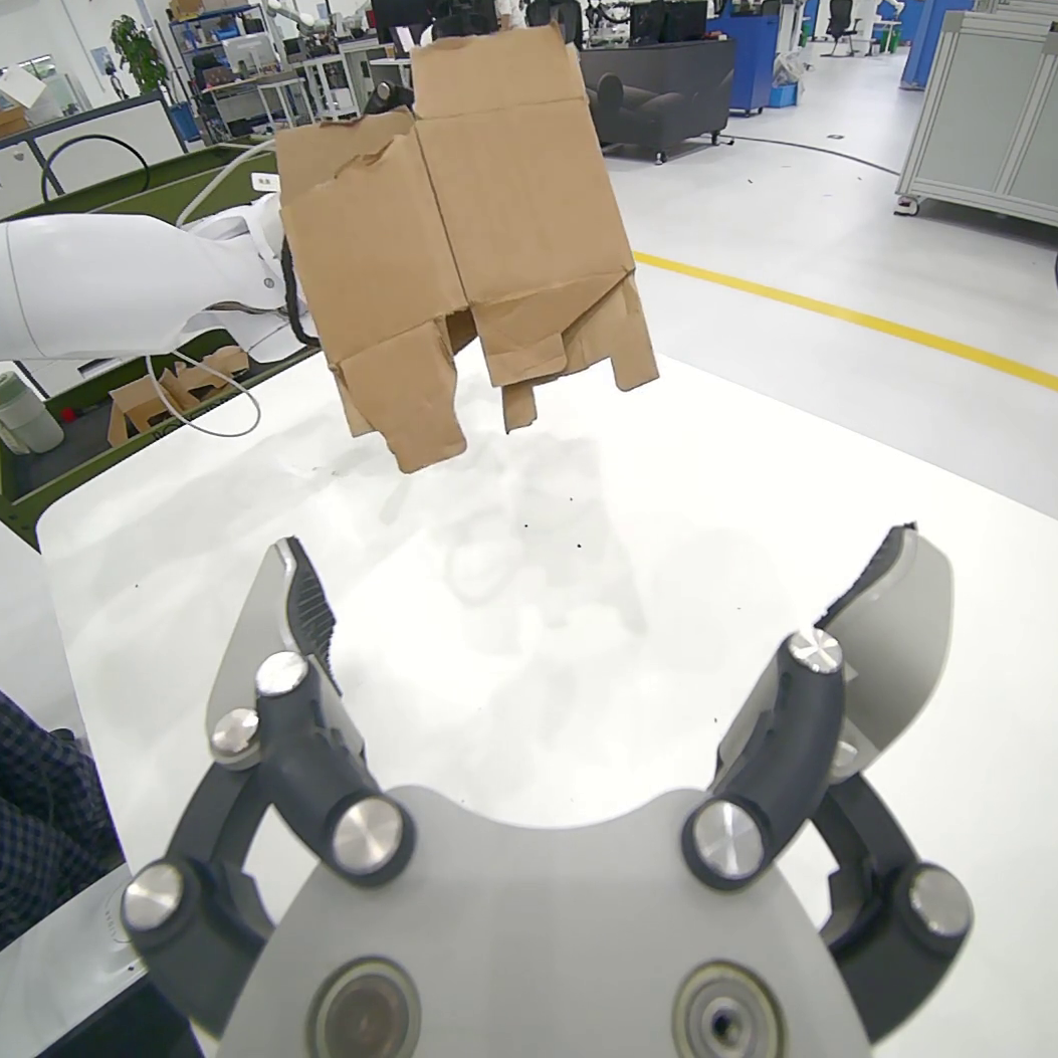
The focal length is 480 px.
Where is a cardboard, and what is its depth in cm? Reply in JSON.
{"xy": [418, 249], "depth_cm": 20.4}
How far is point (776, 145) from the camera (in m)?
3.38
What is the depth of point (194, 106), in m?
3.84
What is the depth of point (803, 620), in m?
0.32
